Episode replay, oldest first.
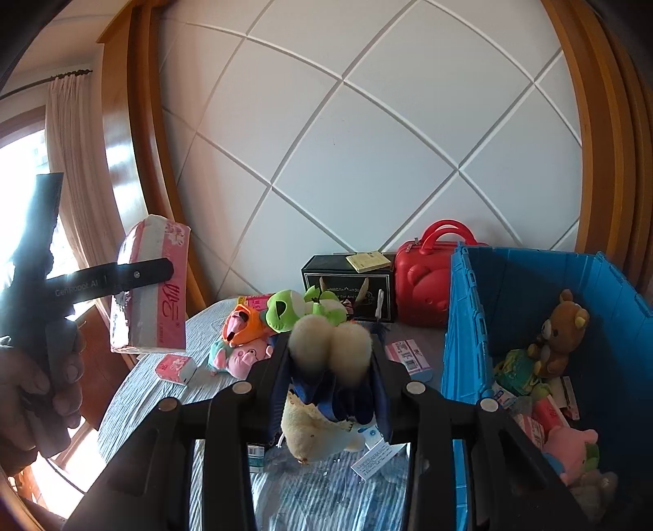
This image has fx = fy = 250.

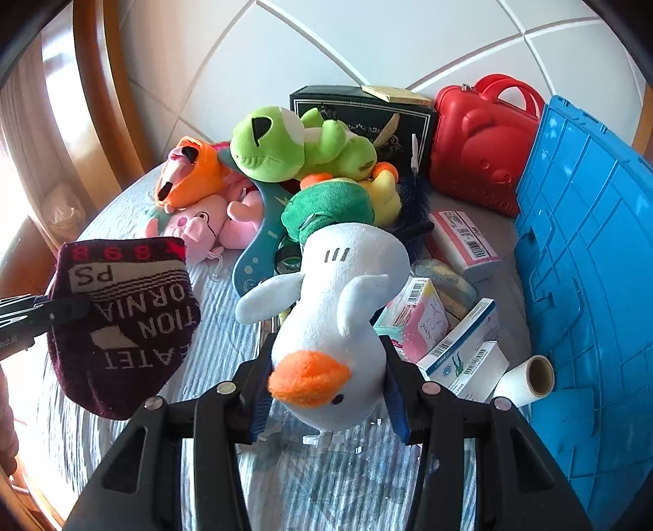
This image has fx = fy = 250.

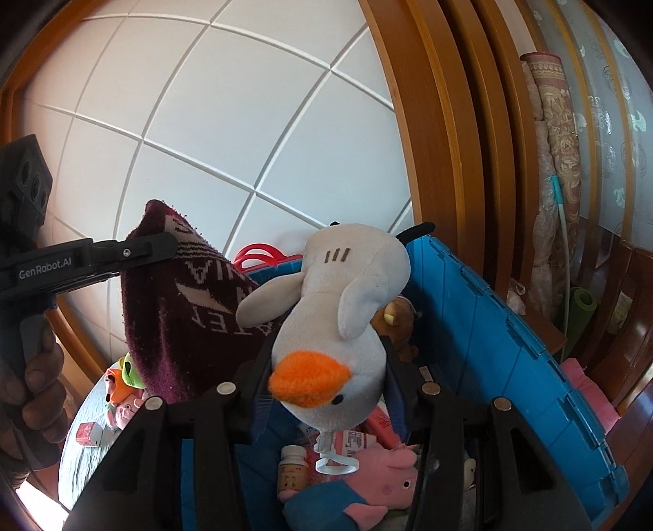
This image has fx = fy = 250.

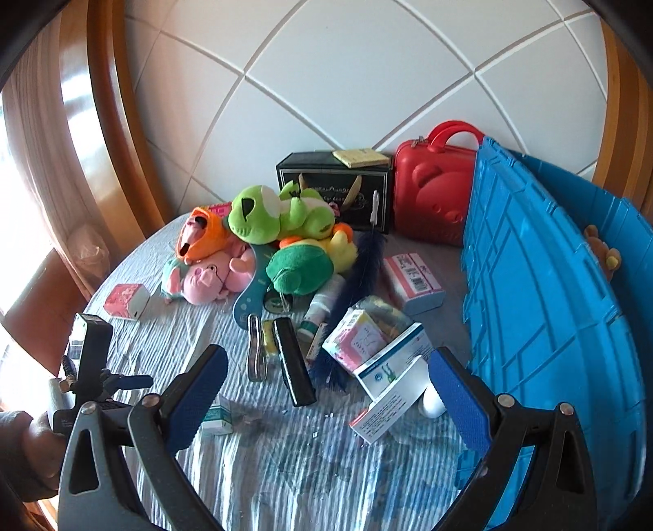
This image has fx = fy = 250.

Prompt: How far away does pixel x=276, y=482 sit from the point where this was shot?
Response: 10.2 inches

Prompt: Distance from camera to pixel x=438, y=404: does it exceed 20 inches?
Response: Nope

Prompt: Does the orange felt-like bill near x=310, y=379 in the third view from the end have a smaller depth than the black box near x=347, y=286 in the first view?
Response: Yep

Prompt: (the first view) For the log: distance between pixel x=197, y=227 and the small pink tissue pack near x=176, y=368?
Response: 24.9 inches

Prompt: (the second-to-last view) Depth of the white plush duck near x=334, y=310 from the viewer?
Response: 3.8 inches

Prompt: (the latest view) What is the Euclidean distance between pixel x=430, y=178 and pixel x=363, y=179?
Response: 6.0 inches

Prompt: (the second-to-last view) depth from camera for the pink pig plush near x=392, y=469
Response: 9.2 inches

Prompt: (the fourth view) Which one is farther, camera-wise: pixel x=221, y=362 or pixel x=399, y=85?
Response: Pixel x=399, y=85

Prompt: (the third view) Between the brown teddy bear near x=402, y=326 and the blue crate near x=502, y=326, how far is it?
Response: 8.3 inches

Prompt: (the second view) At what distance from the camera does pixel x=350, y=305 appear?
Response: 3.8 inches

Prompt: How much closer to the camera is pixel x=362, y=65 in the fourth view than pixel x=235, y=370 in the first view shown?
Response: 6.1 inches

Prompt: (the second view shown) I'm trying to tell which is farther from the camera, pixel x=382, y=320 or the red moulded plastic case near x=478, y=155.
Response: The red moulded plastic case near x=478, y=155

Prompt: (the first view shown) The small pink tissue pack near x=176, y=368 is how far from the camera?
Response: 24.4 inches

